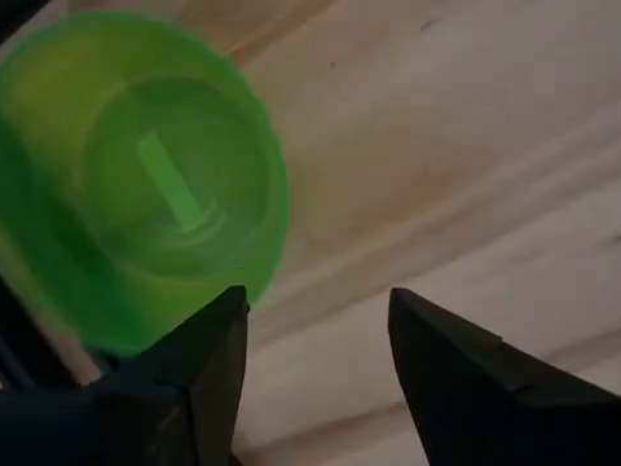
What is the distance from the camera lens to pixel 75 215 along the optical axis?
18.2 centimetres

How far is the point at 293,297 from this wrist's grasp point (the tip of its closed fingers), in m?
0.080

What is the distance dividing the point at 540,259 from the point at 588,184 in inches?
1.32

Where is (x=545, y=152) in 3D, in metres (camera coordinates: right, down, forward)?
(0.090, -0.031, 0.164)

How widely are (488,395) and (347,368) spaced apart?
13.6 cm

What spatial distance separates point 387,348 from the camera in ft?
0.621

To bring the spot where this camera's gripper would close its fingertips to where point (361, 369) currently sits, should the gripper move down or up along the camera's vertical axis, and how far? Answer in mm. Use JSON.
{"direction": "down", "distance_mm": 43}

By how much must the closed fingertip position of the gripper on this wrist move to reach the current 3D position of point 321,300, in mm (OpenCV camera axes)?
(0, 10, 78)

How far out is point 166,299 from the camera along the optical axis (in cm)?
19.1

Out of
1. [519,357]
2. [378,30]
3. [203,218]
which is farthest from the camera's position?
[203,218]

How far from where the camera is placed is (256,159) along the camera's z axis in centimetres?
17.5

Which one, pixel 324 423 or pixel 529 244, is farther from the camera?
pixel 324 423

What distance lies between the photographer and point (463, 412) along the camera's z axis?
7.1 cm

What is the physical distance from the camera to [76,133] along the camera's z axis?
17.2 centimetres

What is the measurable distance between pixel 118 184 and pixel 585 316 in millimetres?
207

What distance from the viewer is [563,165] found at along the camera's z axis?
165 mm

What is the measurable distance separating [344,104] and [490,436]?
133 mm

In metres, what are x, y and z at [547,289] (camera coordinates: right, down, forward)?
(0.097, 0.023, 0.176)

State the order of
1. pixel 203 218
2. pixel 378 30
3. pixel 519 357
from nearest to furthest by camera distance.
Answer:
pixel 519 357 < pixel 378 30 < pixel 203 218

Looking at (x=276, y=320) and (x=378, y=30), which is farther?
(x=276, y=320)

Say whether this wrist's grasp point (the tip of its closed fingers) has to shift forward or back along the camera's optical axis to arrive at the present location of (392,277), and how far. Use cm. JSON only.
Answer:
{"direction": "forward", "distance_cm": 7.2}

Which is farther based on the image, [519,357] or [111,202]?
[111,202]

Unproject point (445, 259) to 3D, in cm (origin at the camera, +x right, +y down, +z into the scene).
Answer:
(5.6, 1.1, 17.8)

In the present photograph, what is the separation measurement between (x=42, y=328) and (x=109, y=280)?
0.167 ft

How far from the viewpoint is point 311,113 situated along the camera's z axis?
0.170m

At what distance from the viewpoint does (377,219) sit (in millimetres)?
177

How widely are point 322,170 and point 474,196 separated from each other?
0.061 m
